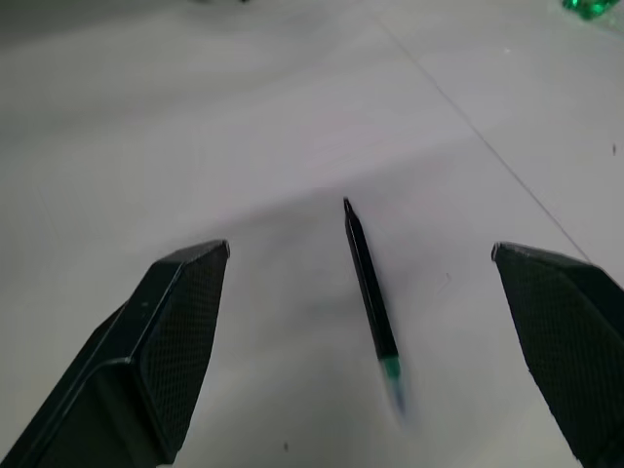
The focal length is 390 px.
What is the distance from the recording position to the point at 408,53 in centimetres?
39.2

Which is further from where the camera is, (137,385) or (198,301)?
(198,301)

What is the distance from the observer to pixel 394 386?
7.62 inches

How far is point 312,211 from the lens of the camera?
0.254 meters

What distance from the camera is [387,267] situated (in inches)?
9.43

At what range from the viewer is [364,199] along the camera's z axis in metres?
0.269

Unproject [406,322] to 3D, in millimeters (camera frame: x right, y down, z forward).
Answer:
(56, 50, 218)

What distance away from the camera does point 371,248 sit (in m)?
0.246

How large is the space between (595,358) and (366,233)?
0.190m

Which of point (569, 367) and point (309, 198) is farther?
point (309, 198)

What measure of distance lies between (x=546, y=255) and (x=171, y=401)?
81mm

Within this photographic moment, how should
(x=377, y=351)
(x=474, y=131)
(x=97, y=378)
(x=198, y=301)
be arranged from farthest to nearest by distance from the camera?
(x=474, y=131) → (x=377, y=351) → (x=198, y=301) → (x=97, y=378)

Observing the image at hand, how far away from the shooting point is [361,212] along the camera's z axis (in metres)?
0.262

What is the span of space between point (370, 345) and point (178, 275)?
0.156 m

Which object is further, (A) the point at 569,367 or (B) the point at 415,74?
(B) the point at 415,74

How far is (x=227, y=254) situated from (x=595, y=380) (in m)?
0.082

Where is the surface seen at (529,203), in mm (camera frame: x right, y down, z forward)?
(178, -24, 305)

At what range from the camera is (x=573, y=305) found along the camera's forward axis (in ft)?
0.227

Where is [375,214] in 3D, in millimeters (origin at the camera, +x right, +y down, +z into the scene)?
(47, -14, 263)

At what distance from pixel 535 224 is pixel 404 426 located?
0.197 m

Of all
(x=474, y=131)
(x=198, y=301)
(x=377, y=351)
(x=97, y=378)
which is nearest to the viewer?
(x=97, y=378)

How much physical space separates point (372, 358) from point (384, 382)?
0.013m

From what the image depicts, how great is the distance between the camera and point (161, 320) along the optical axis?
6.3 centimetres
